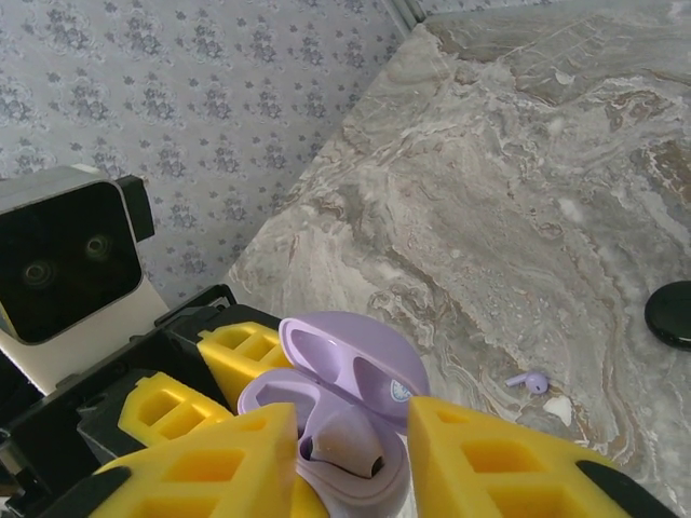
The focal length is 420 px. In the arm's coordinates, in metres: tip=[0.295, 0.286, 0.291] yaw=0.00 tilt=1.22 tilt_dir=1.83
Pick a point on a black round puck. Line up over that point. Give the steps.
Black round puck: pixel (672, 315)
Spot straight below the gripper: (371, 428)
Error right in the image: about 0.093 m
Error up in the image: about 0.117 m
Image right, in the arm's axes = (cos(yaw), sin(yaw)) = (cos(0.00), sin(0.00)) = (1.000, 0.000)
Image up, in the arm's axes = (-sin(yaw), cos(yaw)) = (0.000, 1.000)
Move = error right * image right + error up * image up = 0.093 * (1.000, 0.000) + 0.117 * (0.000, 1.000) = (0.093, 0.117) m
Goal = tip + move = (0.295, 0.286) + (0.093, 0.117) = (0.388, 0.403) m
Length of the move = sqrt(0.093^2 + 0.117^2) = 0.149 m
Lined up to begin with (within 0.02 m)? 0.149 >= 0.02, so no
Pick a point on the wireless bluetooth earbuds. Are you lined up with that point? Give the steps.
Wireless bluetooth earbuds: pixel (343, 440)
Spot straight below the gripper: (371, 428)
Error right in the image: about -0.005 m
Error up in the image: about -0.002 m
Image right, in the arm's axes = (cos(yaw), sin(yaw)) = (cos(0.00), sin(0.00)) = (1.000, 0.000)
Image up, in the arm's axes = (-sin(yaw), cos(yaw)) = (0.000, 1.000)
Move = error right * image right + error up * image up = -0.005 * (1.000, 0.000) + (-0.002) * (0.000, 1.000) = (-0.005, -0.002) m
Goal = tip + move = (0.295, 0.286) + (-0.005, -0.002) = (0.290, 0.284) m
Length of the move = sqrt((-0.005)^2 + (-0.002)^2) = 0.005 m
Lined up (within 0.02 m)? 0.005 < 0.02, so yes
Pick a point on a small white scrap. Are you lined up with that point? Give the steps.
Small white scrap: pixel (558, 408)
Spot straight below the gripper: (371, 428)
Error right in the image: about 0.001 m
Error up in the image: about 0.081 m
Image right, in the arm's axes = (cos(yaw), sin(yaw)) = (cos(0.00), sin(0.00)) = (1.000, 0.000)
Image up, in the arm's axes = (-sin(yaw), cos(yaw)) = (0.000, 1.000)
Move = error right * image right + error up * image up = 0.001 * (1.000, 0.000) + 0.081 * (0.000, 1.000) = (0.001, 0.081) m
Goal = tip + move = (0.295, 0.286) + (0.001, 0.081) = (0.296, 0.367) m
Length of the move = sqrt(0.001^2 + 0.081^2) = 0.081 m
Lined up (within 0.02 m)? 0.081 >= 0.02, so no
